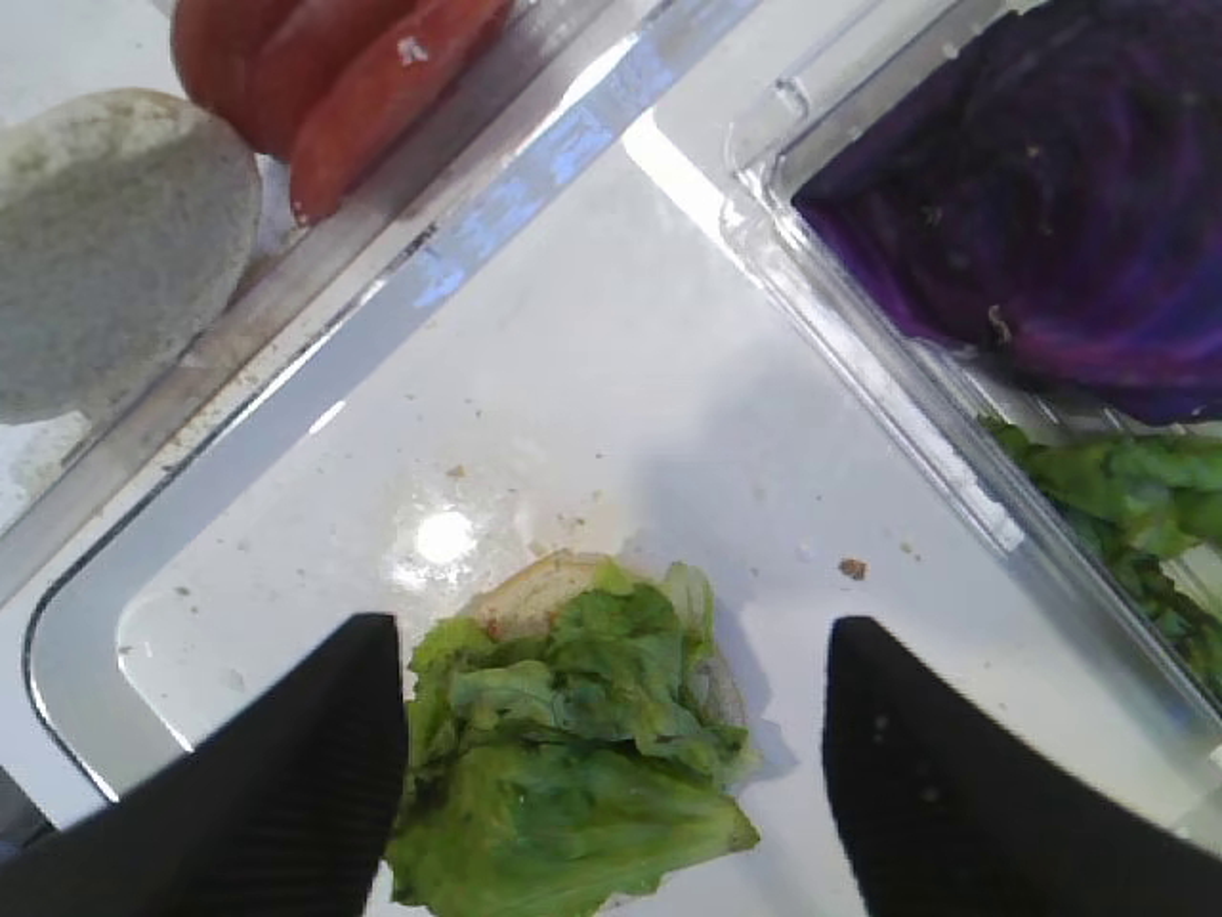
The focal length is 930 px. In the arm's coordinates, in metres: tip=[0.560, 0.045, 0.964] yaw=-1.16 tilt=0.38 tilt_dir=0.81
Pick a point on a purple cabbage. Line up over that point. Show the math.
Purple cabbage: at (1028, 211)
Where the gripper would land: (686, 535)
Gap right in the picture ~ 0.077 m
Gap up in the picture ~ 0.080 m
Picture right, in the arm's axes = (cos(yaw), sin(yaw)) = (cos(-1.16), sin(-1.16)) = (0.399, -0.917)
Picture up, in the arm's axes = (-sin(yaw), cos(yaw)) = (0.917, 0.399)
Move = gap right * picture right + gap up * picture up = 0.077 * (0.399, -0.917) + 0.080 * (0.917, 0.399) = (0.104, -0.039) m
New position = tip + move = (0.560, 0.045) + (0.104, -0.039) = (0.664, 0.006) m
Distance to move = sqrt(0.104**2 + (-0.039)**2) = 0.111 m
Lined up already (within 0.02 m)? 0.111 >= 0.02, so no
